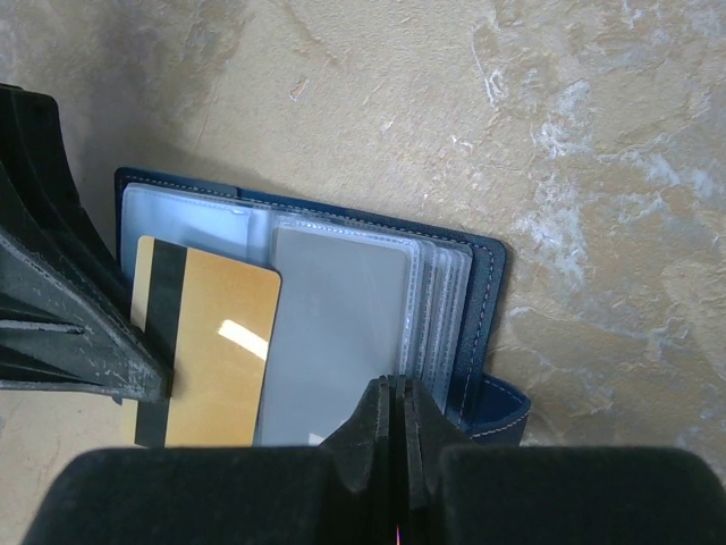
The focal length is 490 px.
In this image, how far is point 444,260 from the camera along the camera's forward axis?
0.469ft

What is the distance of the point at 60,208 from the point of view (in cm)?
19.3

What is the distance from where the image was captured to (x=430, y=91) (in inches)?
6.08

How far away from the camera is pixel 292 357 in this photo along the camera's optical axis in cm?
17.1

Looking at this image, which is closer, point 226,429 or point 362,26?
point 362,26

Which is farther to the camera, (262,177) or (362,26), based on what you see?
(262,177)

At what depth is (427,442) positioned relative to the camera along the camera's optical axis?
0.286ft

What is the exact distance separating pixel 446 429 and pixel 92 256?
0.157m

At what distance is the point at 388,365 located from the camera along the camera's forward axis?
154mm

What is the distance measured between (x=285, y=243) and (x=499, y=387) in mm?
83

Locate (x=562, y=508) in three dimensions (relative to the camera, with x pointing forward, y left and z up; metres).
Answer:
(0.030, -0.013, -0.015)

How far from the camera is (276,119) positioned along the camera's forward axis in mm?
185

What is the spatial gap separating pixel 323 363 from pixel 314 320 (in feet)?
0.048

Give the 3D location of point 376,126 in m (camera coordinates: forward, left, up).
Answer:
(0.165, -0.005, 0.049)

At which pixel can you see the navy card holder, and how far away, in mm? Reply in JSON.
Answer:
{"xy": [484, 295], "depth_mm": 148}

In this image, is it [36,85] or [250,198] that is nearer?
[250,198]

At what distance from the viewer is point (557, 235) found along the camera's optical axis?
0.139 meters

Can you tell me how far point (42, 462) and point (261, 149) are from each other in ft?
0.771

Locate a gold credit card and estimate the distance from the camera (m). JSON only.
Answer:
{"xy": [213, 342], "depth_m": 0.181}
